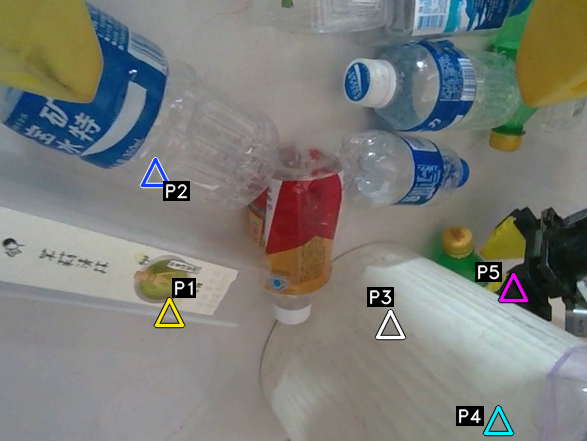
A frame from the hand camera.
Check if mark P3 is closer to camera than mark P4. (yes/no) No
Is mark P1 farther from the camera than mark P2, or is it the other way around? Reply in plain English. Mark P1 is deeper.
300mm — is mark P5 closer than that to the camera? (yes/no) No
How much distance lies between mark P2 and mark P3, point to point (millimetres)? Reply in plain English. About 198mm.
